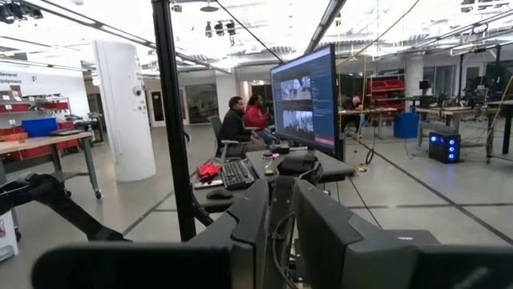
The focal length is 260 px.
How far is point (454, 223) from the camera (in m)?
2.691
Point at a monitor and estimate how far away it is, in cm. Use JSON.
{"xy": [303, 79], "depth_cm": 121.2}
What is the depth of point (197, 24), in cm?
486.4
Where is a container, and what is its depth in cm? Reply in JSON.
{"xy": [405, 120], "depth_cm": 603.1}
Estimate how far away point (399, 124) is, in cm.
611.4
